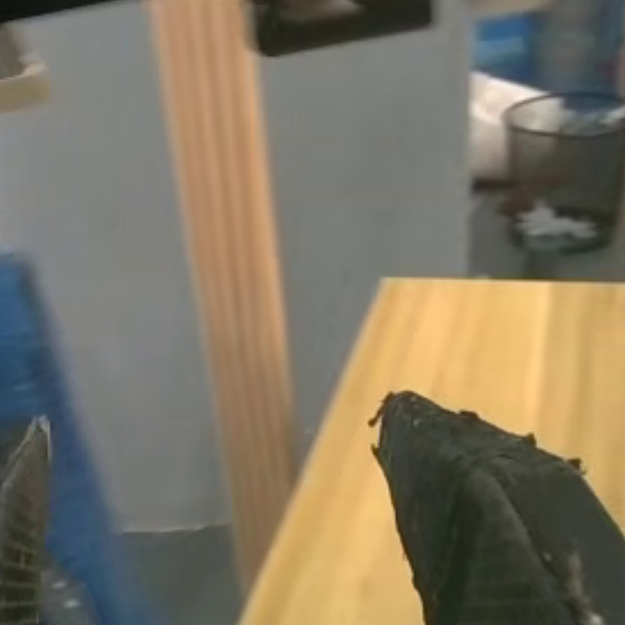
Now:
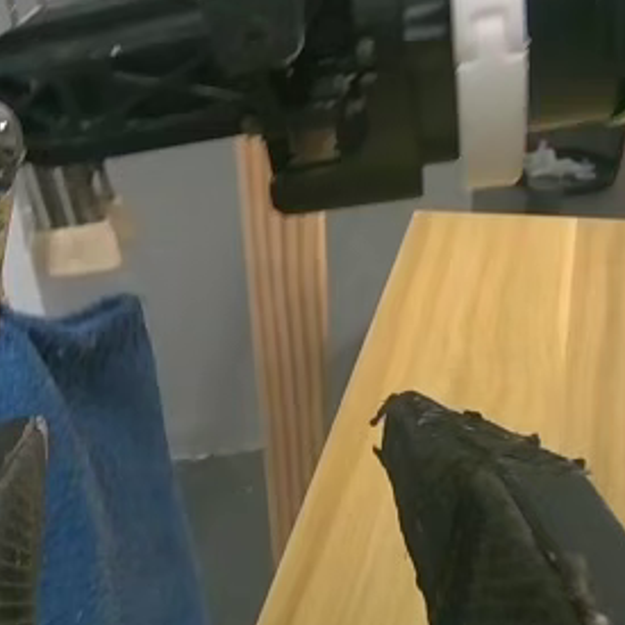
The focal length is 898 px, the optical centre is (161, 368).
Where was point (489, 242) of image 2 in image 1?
[459, 309]
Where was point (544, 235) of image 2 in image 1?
[515, 300]
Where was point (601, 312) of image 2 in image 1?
[571, 380]
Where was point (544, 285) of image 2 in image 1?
[513, 352]
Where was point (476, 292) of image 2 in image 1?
[443, 360]
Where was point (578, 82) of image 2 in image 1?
moved
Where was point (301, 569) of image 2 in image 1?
out of view
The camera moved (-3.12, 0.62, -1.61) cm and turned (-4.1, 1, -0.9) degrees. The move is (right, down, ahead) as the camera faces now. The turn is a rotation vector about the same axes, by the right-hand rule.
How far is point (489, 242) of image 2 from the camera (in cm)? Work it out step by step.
In image 1: (459, 309)
Lens distortion: small
Corrected for the turn = (459, 309) rotated by (4.1, -1, 0.9) degrees = (445, 249)
Parallax in x = 445 - 489 = -44 px
Pixels from centre = 445 - 161 = 284 px
Depth = (focal length * move right - pixels from centre * move ahead) / parallax = (898 * (-3.12) - 284 * (-1.61)) / (-44) = (-2801.76 - (-457.24)) / (-44) = -2344.52 / (-44) = 53.3 cm
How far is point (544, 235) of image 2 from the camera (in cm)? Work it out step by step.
In image 1: (515, 300)
Lens distortion: small
Corrected for the turn = (515, 300) rotated by (4.1, -1, 0.9) degrees = (501, 241)
Parallax in x = 501 - 544 = -43 px
Pixels from centre = 501 - 161 = 340 px
Depth = (focal length * move right - pixels from centre * move ahead) / parallax = (898 * (-3.12) - 340 * (-1.61)) / (-43) = (-2801.76 - (-547.4)) / (-43) = -2254.36 / (-43) = 52.4 cm
